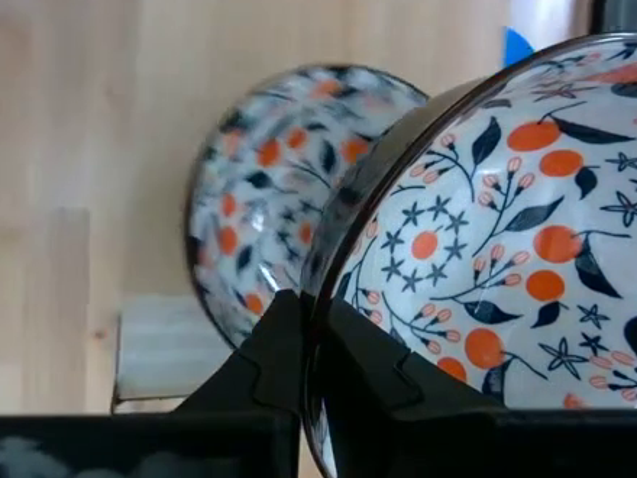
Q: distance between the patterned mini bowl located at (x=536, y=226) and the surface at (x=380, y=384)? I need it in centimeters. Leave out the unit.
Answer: 11.5
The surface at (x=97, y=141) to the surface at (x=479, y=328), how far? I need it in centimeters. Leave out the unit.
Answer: 17.0
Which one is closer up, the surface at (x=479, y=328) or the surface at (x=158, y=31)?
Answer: surface at (x=479, y=328)
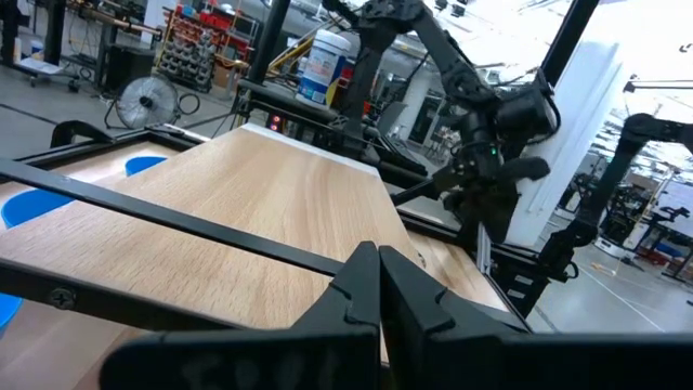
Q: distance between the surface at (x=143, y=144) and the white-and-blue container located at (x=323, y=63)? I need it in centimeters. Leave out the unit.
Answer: 56.3
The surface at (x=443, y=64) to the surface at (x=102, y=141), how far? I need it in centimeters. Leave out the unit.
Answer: 60.7
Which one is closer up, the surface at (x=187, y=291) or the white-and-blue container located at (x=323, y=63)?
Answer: surface at (x=187, y=291)
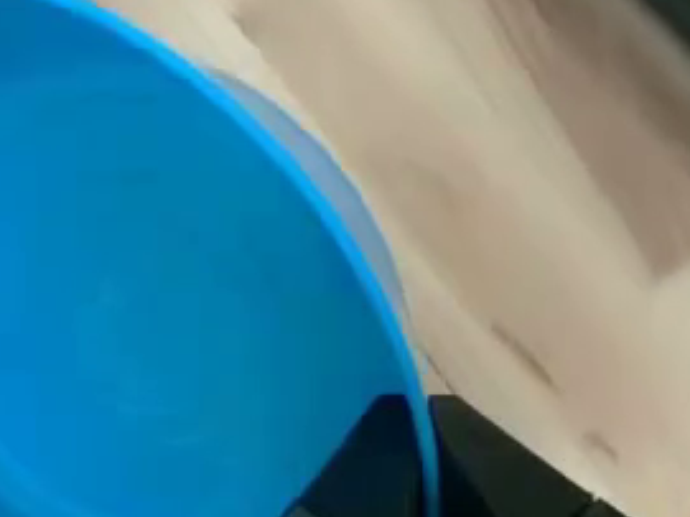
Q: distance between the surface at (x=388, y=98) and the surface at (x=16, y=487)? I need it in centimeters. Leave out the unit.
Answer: 16.3
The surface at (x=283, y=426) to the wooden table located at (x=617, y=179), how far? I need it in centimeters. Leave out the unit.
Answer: 13.8
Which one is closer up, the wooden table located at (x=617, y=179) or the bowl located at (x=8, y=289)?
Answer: bowl
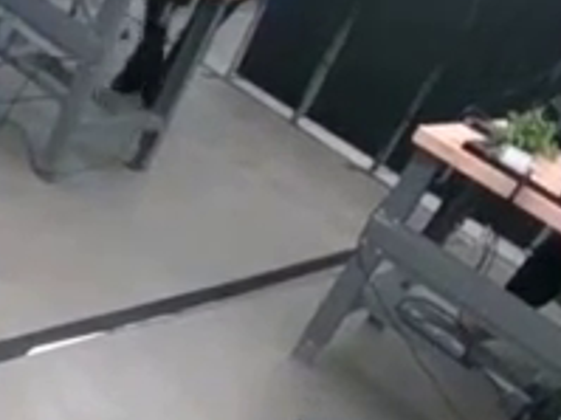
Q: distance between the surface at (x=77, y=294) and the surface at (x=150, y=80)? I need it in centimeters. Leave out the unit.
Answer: 143.8
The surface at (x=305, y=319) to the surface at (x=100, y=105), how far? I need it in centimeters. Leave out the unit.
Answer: 126.2
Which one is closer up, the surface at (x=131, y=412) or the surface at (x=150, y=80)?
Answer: surface at (x=131, y=412)
